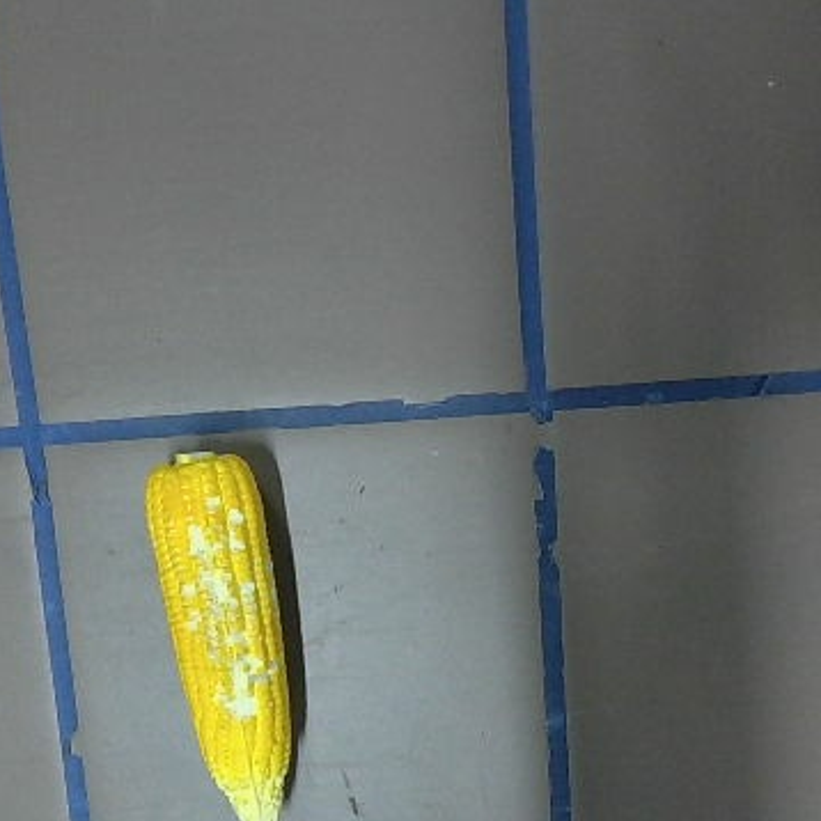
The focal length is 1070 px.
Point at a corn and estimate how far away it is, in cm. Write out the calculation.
Pixel: (202, 505)
Edges: (177, 655), (280, 635)
Size in pixels = sqrt((280 - 177)^2 + (655 - 635)^2) = 105 px
Actual size ≈ 4.6 cm
Depth = focal length * actual size / size in pixels = 1070 * 4.6 / 105 = 46.9 cm
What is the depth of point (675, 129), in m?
0.462
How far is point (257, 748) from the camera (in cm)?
48.1
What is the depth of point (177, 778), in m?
0.531
